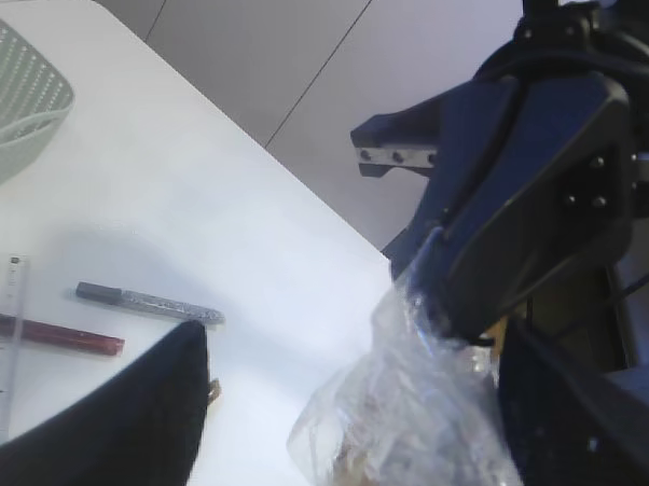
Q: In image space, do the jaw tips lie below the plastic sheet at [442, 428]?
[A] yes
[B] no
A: [B]
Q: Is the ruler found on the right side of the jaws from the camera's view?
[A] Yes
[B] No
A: [B]
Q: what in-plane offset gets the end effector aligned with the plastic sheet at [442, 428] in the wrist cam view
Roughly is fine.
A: 2 centimetres to the right, 1 centimetre down.
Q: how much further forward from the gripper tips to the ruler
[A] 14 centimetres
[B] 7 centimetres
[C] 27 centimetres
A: [C]
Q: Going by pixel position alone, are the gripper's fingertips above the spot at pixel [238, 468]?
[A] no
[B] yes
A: [B]
